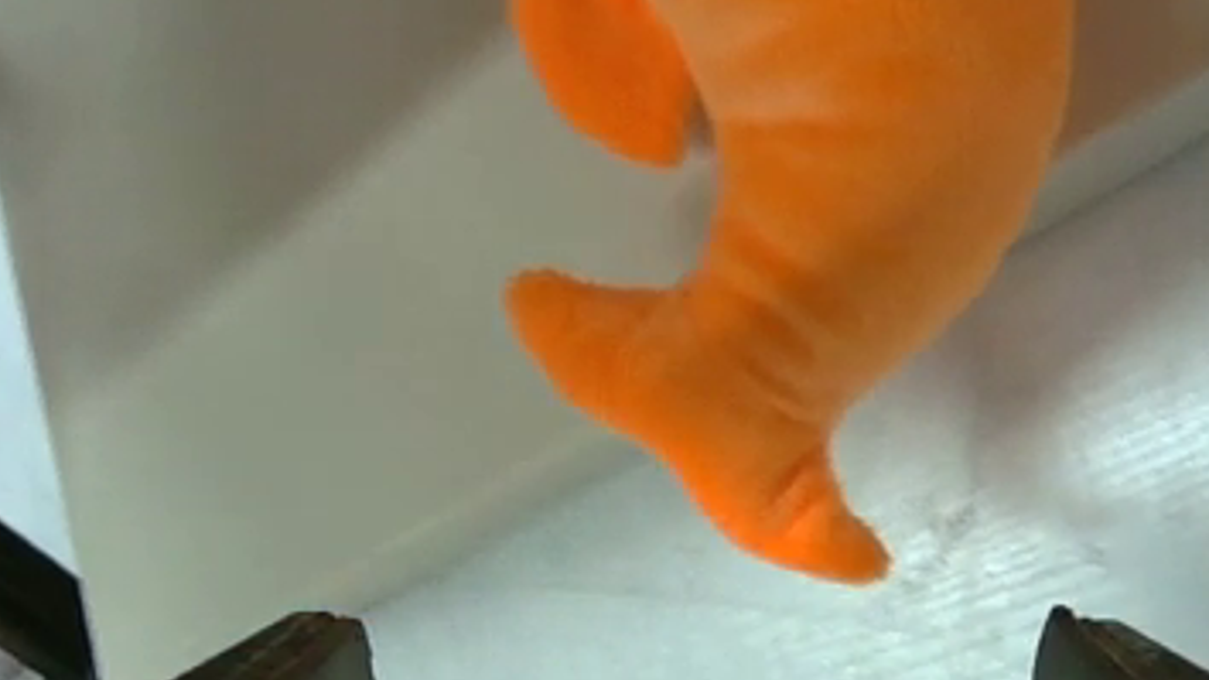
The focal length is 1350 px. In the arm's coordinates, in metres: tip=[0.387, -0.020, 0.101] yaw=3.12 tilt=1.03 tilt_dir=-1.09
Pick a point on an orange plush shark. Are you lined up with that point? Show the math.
Orange plush shark: at (814, 52)
Going straight down, the gripper lands at: (1039, 564)
Gap right in the image ≈ 0.000 m
Gap up in the image ≈ 0.069 m
Image right, in the arm's axes = (cos(yaw), sin(yaw)) = (cos(3.12), sin(3.12)) = (-1.000, 0.022)
Image up, in the arm's axes = (-sin(yaw), cos(yaw)) = (-0.022, -1.000)
Move = gap right × image right + gap up × image up = 0.000 × (-1.000, 0.022) + 0.069 × (-0.022, -1.000) = (-0.002, -0.069) m
Goal = tip + move = (0.387, -0.020) + (-0.002, -0.069) = (0.385, -0.089) m
Length of the move = √((-0.002)² + (-0.069)²) = 0.069 m
Lined up (within 0.02 m)? 0.069 ≥ 0.02, so no
